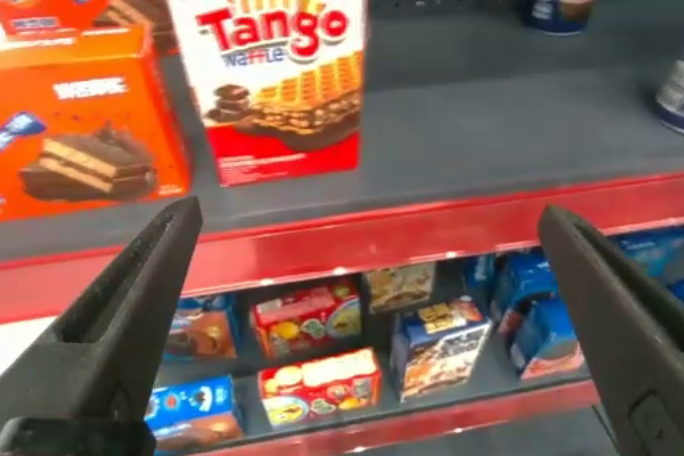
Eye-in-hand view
length estimate for the red box at pixel (327, 386) = 142mm
front-most of the red box at pixel (327, 386), the orange cake box at pixel (44, 136) = the orange cake box
the red box at pixel (327, 386)–the orange cake box at pixel (44, 136) distance = 395mm
sensor-to-wafer box at pixel (271, 47) distance = 228mm
